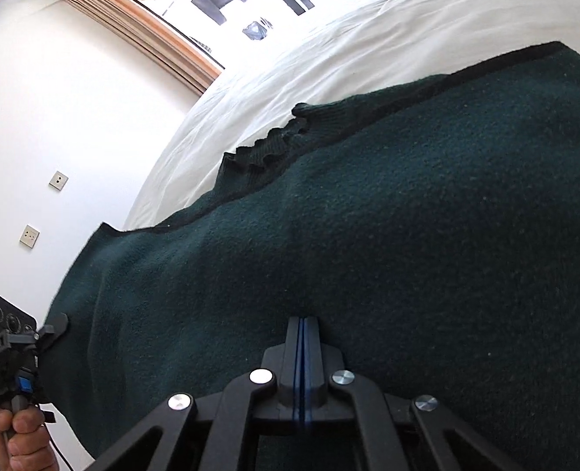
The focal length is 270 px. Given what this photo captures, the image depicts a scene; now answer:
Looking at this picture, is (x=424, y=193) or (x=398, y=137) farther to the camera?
(x=398, y=137)

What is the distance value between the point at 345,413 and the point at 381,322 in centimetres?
4.1

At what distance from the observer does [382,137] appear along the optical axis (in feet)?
0.46

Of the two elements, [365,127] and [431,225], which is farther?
[365,127]

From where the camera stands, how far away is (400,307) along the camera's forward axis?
0.294 feet

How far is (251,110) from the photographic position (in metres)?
0.38

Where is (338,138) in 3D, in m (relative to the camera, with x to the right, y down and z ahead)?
(0.031, -0.064, 0.166)

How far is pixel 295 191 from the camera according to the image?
0.515 feet

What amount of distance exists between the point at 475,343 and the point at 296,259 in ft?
0.29

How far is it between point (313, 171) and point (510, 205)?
0.11 meters

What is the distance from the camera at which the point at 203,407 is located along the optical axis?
0.204 feet

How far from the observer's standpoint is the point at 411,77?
0.17 metres

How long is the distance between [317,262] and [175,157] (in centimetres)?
56.3

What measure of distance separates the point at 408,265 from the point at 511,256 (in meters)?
0.04

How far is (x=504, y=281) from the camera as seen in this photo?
67 mm

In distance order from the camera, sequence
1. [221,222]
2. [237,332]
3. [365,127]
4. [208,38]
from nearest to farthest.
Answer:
[237,332]
[365,127]
[221,222]
[208,38]

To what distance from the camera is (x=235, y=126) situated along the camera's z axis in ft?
1.26

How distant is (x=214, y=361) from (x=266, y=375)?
0.06 m

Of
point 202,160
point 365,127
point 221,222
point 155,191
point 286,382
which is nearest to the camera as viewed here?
point 286,382

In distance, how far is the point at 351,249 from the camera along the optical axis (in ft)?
0.36

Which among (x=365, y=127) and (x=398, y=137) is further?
(x=365, y=127)

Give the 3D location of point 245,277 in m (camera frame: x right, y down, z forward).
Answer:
(-0.024, 0.022, 0.142)

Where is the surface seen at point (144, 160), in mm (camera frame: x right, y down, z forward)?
(-957, -502, 1525)
